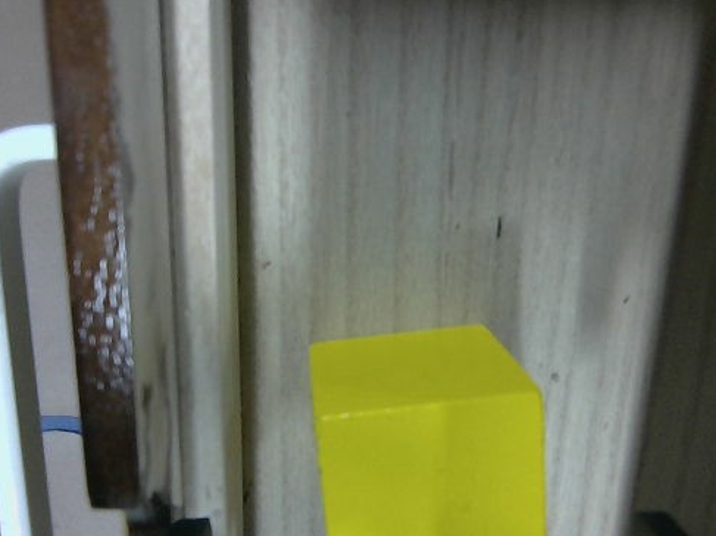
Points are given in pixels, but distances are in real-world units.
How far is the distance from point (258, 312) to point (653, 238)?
0.363 feet

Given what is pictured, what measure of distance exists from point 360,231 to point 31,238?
0.182 metres

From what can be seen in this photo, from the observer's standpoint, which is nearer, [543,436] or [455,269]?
[543,436]

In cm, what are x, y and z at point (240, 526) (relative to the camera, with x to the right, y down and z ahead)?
(-3.3, 7.2, 18.9)

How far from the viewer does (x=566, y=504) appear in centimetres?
20.6

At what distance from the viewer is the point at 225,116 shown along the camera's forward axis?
14.7 centimetres

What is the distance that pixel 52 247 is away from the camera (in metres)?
0.298

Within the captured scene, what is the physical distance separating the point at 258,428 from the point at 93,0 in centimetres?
12.4

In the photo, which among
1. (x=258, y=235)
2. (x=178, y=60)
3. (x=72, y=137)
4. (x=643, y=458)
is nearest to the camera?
(x=72, y=137)

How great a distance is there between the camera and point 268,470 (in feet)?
0.636

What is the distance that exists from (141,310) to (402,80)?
0.092 m

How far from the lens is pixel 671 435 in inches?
8.00

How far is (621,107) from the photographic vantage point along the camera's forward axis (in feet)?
0.588

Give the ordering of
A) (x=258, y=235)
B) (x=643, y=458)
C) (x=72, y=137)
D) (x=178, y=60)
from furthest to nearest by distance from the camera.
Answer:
(x=643, y=458)
(x=258, y=235)
(x=178, y=60)
(x=72, y=137)

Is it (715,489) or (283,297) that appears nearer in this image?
(283,297)

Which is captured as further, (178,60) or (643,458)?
(643,458)

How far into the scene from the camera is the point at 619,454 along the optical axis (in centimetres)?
20.3

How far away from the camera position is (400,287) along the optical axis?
0.185 meters

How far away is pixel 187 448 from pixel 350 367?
0.042 m

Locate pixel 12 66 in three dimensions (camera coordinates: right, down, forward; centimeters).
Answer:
(-14.0, -8.2, 28.0)

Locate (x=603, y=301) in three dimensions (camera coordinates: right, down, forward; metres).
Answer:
(0.069, 0.010, 0.191)

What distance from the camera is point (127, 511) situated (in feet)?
0.424

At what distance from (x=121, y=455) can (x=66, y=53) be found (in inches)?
2.57
